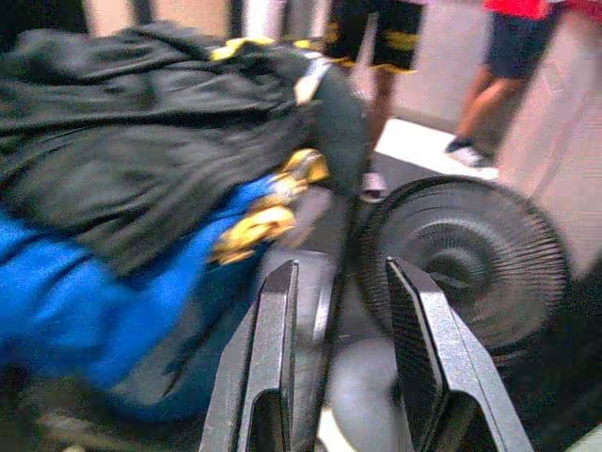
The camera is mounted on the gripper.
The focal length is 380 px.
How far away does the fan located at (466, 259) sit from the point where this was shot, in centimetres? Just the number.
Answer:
57.0
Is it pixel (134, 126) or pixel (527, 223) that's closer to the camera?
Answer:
pixel (134, 126)
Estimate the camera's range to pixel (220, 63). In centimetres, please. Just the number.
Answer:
37.4
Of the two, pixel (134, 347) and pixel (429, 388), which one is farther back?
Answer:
pixel (134, 347)
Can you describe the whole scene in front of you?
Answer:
My two gripper fingers reach into a blurry indoor scene with a heap of dark, blue and yellow fabric on the left. A round black fan stands on the right. Behind it, the legs of people wearing shorts are visible.
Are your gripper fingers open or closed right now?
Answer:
They are open, with a gap between them.
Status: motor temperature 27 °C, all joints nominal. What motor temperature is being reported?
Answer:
27 °C
